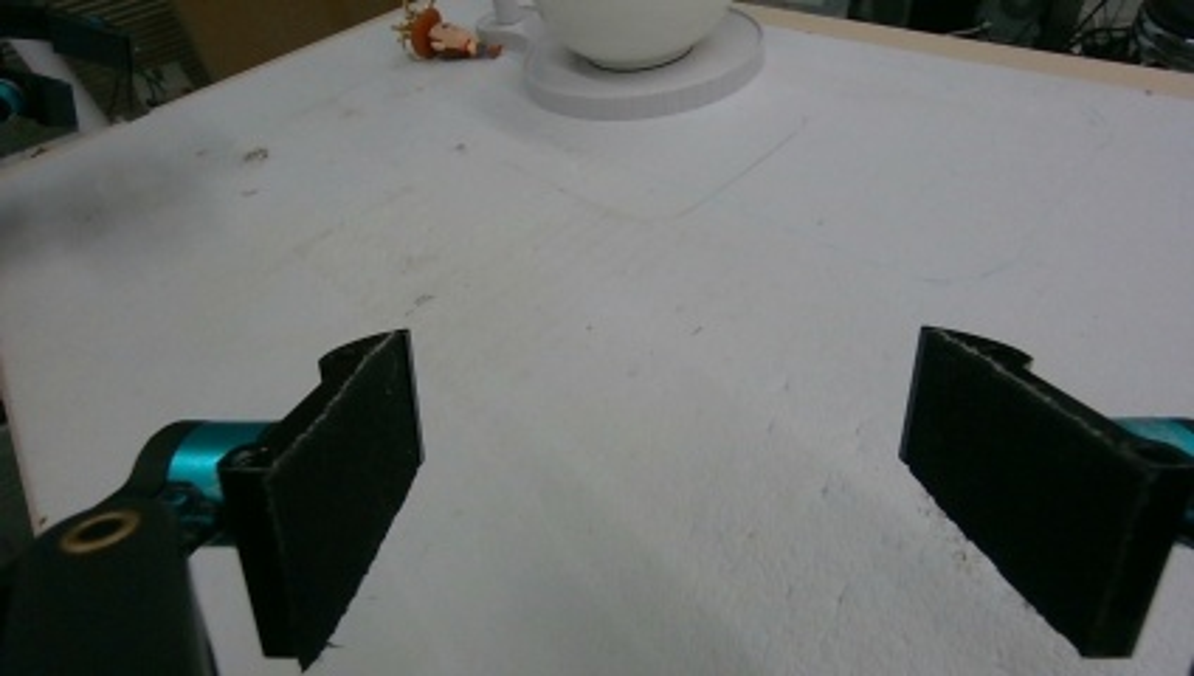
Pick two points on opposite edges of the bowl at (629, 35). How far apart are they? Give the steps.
Actual size ≈ 9.5 cm
Opposite edges: (553, 35), (705, 35)
Apparent size = 705 - 553 = 152 px
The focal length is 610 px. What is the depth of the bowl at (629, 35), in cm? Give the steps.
Distance = focal length × actual size / apparent size = 610 × 9.5 / 152 = 38.1 cm
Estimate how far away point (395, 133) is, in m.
0.416
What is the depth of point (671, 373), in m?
0.230
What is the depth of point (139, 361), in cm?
28.3
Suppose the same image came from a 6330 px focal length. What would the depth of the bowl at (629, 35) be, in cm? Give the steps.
Distance = focal length × actual size / apparent size = 6330 × 9.5 / 152 = 395.6 cm
